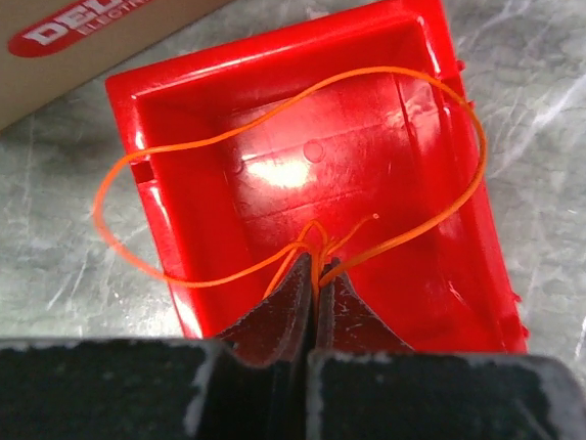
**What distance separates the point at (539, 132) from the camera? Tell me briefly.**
The range from the camera to the point at (539, 132) is 21.7 centimetres.

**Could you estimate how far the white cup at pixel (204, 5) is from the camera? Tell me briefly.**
I can't answer that: there isn't a white cup in the photo.

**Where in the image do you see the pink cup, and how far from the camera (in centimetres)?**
I'd need a view that shows the pink cup, and this one doesn't.

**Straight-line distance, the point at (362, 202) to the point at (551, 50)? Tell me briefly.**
The point at (551, 50) lies at a distance from the point at (362, 202) of about 12.5 centimetres.

